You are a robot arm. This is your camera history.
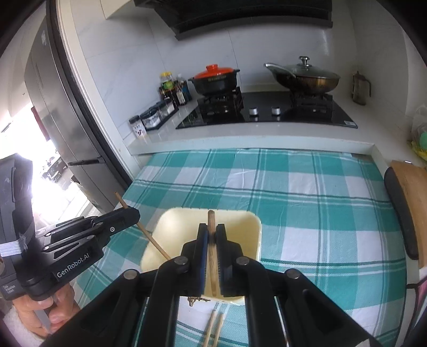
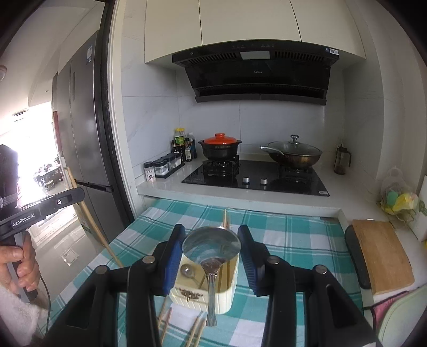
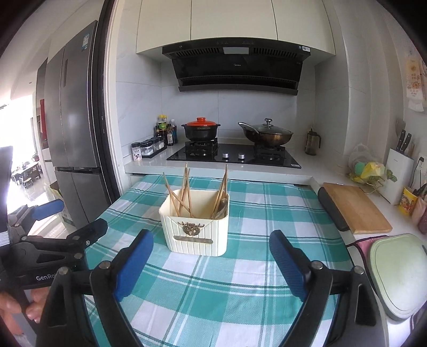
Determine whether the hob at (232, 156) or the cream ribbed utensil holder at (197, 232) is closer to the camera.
The cream ribbed utensil holder
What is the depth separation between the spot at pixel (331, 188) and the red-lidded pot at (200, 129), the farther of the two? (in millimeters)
About 408 mm
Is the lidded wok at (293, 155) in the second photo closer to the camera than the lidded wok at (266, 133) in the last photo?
Yep
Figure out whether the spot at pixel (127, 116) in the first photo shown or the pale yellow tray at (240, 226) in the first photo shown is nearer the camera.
The pale yellow tray at (240, 226) in the first photo shown
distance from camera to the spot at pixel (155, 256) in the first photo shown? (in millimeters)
About 234 mm
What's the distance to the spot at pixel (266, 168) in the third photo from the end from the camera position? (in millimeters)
About 451 mm
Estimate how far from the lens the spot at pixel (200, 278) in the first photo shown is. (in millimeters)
About 71 mm
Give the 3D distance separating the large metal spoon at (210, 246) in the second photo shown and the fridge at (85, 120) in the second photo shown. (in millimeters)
About 1099 mm
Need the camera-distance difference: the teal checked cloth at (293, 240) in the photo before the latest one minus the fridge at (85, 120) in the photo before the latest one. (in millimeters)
About -252 mm
